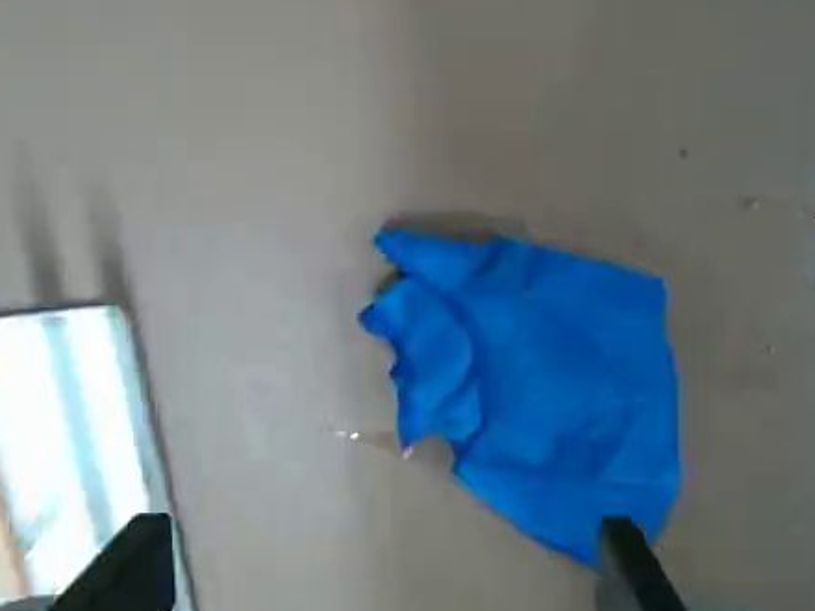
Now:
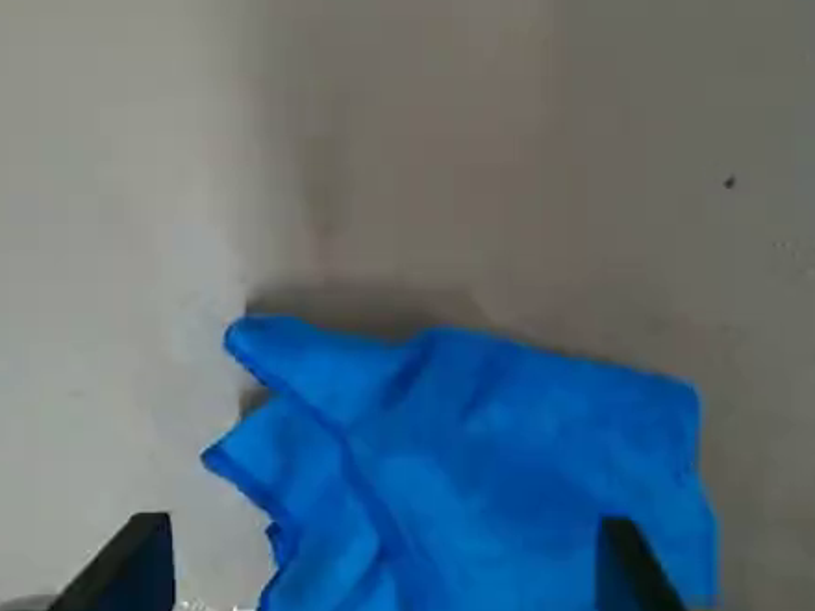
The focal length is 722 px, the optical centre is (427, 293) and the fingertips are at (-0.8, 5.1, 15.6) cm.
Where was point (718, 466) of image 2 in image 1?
[678, 331]
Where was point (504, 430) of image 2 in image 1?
[547, 302]
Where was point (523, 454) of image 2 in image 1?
[558, 318]
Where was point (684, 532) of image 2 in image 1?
[657, 373]
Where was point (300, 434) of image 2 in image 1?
[422, 301]
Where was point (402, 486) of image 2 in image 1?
[486, 332]
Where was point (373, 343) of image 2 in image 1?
[466, 246]
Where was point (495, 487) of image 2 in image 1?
[542, 337]
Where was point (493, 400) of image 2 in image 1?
[540, 284]
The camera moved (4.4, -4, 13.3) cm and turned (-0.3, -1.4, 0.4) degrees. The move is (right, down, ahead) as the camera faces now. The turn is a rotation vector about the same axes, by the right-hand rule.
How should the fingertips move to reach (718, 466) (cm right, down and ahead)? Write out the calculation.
Match in image 1: (678, 331)
Lens distortion: small
Corrected for the turn = (678, 331) rotated by (0.3, 1.4, -0.4) degrees = (698, 326)
Parallax in y = 326 − 466 = -140 px
Pixels from centre = 326 − 293 = 33 px
Depth = (focal length × move down − pixels from centre × move ahead) / parallax = (722 × (-4) − 33 × 13.3) / (-140) = (-2888 − 438.9) / (-140) = -3326.9 / (-140) = 23.8 cm
Right of the camera = (x − centre x) × depth / focal length = (718 − 427) × 23.8 / 722 = 9.6 cm
Down from the camera = (y − centre y) × depth / focal length = (466 − 293) × 23.8 / 722 = 5.7 cm
From the fingertips = (right, down, depth) − fingertips = (9.6, 5.7, 23.8) − (-0.8, 5.1, 15.6) = (10.4, 0.6, 8.2) cm
Between the fingers? no
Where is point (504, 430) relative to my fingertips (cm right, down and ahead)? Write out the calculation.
Match in image 1: (547, 302)
Lens distortion: small
Corrected for the turn = (547, 302) rotated by (0.3, 1.4, -0.4) degrees = (565, 297)
Parallax in y = 297 − 430 = -133 px
Pixels from centre = 297 − 293 = 4 px
Depth = (focal length × move down − pixels from centre × move ahead) / parallax = (722 × (-4) − 4 × 13.3) / (-133) = (-2888 − 53.2) / (-133) = -2941.2 / (-133) = 22.1 cm
Right of the camera = (x − centre x) × depth / focal length = (504 − 427) × 22.1 / 722 = 2.4 cm
Down from the camera = (y − centre y) × depth / focal length = (430 − 293) × 22.1 / 722 = 4.2 cm
From the fingertips = (right, down, depth) − fingertips = (2.4, 4.2, 22.1) − (-0.8, 5.1, 15.6) = (3.2, -0.9, 6.5) cm
Between the fingers? no
